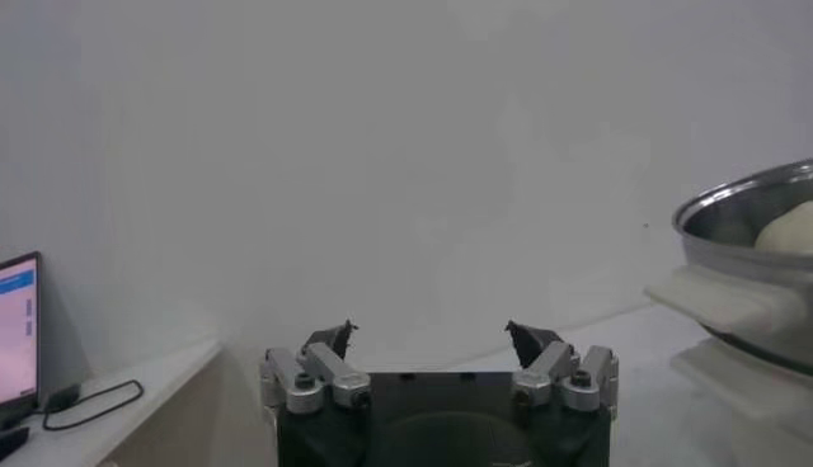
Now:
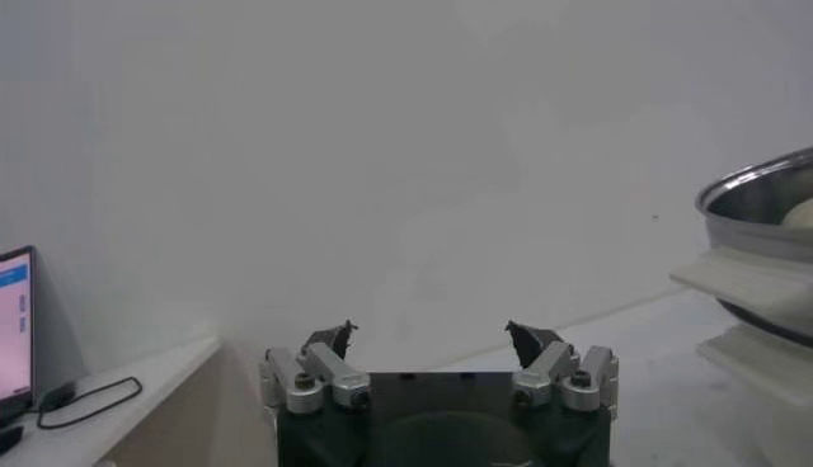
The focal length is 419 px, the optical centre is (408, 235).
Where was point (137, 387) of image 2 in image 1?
[139, 390]
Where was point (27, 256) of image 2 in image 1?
[33, 262]
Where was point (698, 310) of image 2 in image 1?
[685, 318]
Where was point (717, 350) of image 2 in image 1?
[687, 363]
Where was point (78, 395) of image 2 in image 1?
[81, 397]
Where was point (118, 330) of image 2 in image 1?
[121, 333]
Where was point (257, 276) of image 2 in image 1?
[256, 281]
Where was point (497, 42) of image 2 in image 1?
[490, 55]
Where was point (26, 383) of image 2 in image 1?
[31, 385]
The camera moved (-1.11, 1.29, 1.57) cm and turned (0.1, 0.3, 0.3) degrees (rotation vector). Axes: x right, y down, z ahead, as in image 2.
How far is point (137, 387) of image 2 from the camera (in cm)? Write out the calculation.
In image 1: (139, 390)
Lens distortion: small
With the camera's turn undone = (139, 390) rotated by (-0.1, -0.3, -0.3) degrees = (137, 393)
Shift in y = 393 - 387 = 6 px, too small to triangulate
Depth: about 53.9 cm
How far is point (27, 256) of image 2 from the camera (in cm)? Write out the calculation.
In image 1: (33, 262)
Lens distortion: small
With the camera's turn undone = (33, 262) rotated by (-0.1, -0.3, -0.3) degrees = (29, 265)
Shift in y = 265 - 256 = 9 px, too small to triangulate
Depth: about 65.5 cm
